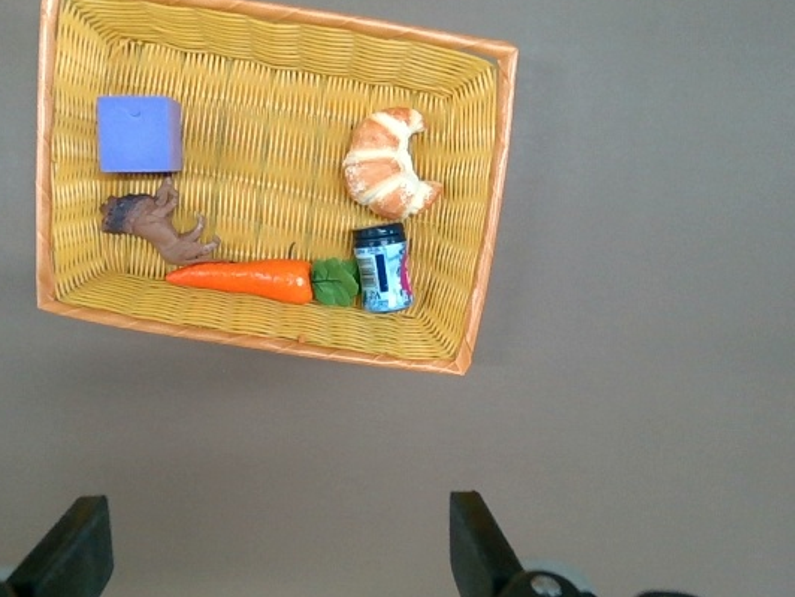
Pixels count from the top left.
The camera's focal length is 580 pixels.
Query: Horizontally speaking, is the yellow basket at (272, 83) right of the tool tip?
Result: nope
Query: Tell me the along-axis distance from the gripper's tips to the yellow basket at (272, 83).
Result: approx. 394 millimeters
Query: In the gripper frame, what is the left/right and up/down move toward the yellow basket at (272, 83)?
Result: 29 millimeters left; 207 millimeters up
